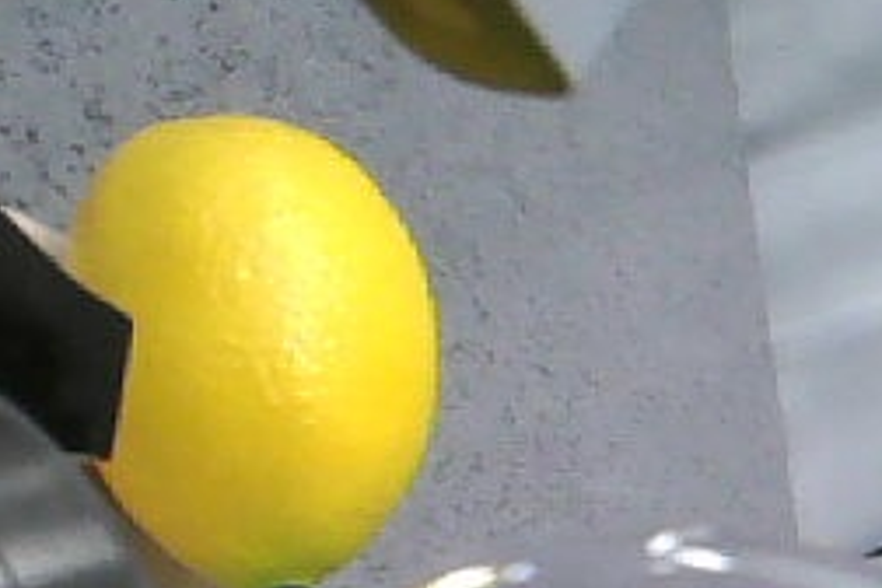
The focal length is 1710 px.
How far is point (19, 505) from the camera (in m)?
0.118
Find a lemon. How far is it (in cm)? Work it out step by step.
Location: (257, 257)
Endpoints: (223, 116), (301, 582)
Span in pixels = sqrt((301 - 223)**2 + (582 - 116)**2) = 472 px
Real span ~ 8.2 cm
Distance from the camera = focal length * real span / span in pixels = 1710 * 8.2 / 472 = 29.7 cm
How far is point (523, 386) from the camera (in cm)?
50.9
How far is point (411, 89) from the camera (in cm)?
49.5
